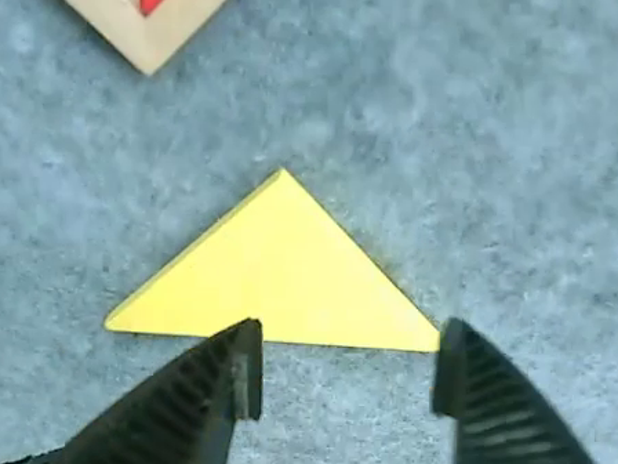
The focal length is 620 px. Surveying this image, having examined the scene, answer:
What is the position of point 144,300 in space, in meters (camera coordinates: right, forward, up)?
(-0.047, 0.176, -0.019)

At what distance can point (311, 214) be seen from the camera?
164 millimetres

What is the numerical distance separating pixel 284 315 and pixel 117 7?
0.091 metres

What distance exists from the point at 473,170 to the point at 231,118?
2.55 inches

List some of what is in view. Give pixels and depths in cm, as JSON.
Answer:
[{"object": "yellow triangle", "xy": [279, 278], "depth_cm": 17.3}]

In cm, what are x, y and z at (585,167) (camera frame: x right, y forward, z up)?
(7.2, 16.3, 1.7)

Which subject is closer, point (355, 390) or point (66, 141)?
point (66, 141)

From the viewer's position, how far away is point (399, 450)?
0.663 feet

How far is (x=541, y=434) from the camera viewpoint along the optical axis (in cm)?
9.5

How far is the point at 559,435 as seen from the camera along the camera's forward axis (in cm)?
9.4

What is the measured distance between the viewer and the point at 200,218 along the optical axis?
0.169m

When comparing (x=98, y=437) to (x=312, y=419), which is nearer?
(x=98, y=437)

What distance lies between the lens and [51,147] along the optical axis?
0.526 ft

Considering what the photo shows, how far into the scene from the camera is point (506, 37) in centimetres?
15.0

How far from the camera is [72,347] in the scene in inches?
7.33

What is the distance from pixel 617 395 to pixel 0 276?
0.186 meters

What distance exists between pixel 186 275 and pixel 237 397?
0.064 metres

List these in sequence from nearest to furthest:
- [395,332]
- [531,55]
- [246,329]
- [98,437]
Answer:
1. [98,437]
2. [246,329]
3. [531,55]
4. [395,332]
